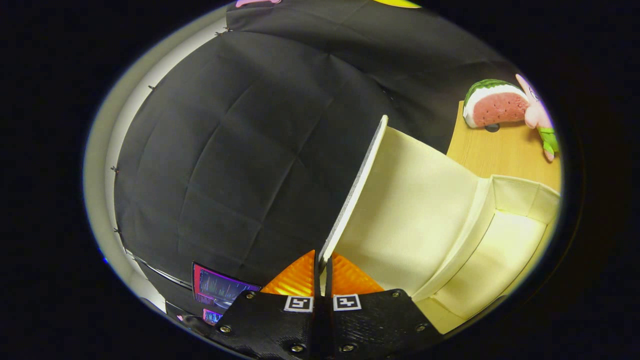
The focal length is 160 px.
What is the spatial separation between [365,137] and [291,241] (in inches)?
25.02

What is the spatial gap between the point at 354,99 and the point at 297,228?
713 millimetres

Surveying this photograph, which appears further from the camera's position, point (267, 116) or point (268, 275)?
point (268, 275)

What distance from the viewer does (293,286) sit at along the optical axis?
0.274ft

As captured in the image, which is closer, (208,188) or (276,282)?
(276,282)

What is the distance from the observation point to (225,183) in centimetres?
54.7

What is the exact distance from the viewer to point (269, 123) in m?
0.565

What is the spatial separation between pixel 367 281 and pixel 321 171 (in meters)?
0.604

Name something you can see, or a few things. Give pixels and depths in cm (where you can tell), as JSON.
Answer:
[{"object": "lit screen", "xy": [222, 290], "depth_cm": 47.4}, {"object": "pink plush toy", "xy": [537, 112]}, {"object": "storage box lid", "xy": [407, 210], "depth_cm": 17.6}, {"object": "open cream box", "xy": [520, 200]}, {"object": "wooden table", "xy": [505, 150]}, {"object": "watermelon-slice plush", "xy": [495, 102]}]

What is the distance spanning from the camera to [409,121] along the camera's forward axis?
739 millimetres

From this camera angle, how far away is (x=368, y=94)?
64.5 cm

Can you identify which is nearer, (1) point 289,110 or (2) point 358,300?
(2) point 358,300

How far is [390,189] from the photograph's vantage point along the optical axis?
176mm

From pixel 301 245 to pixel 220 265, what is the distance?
1.462 ft

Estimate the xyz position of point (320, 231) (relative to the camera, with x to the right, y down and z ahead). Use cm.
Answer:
(-1.8, 23.4, 72.5)

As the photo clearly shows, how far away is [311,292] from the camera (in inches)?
3.07

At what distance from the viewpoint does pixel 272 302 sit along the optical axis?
6.0 cm

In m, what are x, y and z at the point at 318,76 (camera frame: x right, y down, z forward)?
(-0.028, -0.554, 0.563)
